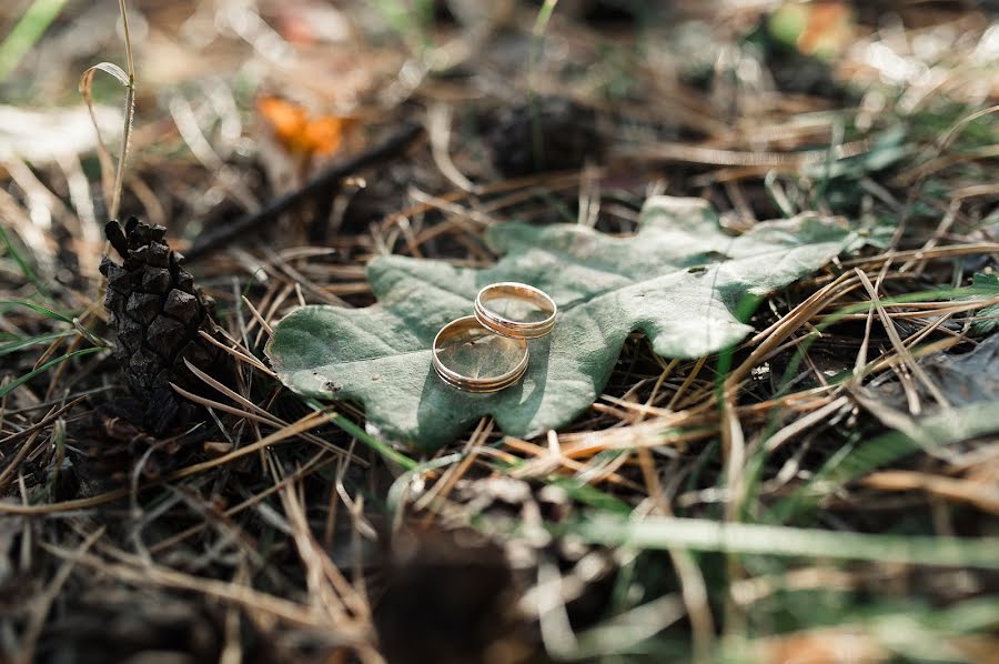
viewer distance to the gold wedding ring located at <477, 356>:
8.2 inches.
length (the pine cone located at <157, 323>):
1.7 inches.
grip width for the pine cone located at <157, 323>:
0.8 inches.
